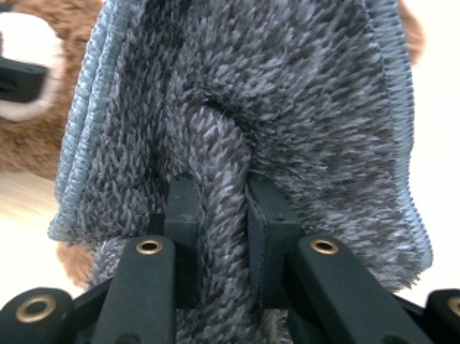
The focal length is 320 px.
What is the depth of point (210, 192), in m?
0.092
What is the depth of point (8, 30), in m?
0.195
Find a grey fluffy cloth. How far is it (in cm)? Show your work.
Position in the image: (261, 88)
Opposite edges: (57, 175), (407, 175)
Apparent span = 407 - 57 = 350 px
Real span ≈ 10.4 cm
Distance = focal length · real span / apparent span = 320 · 10.4 / 350 = 9.5 cm
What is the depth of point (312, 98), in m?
0.084
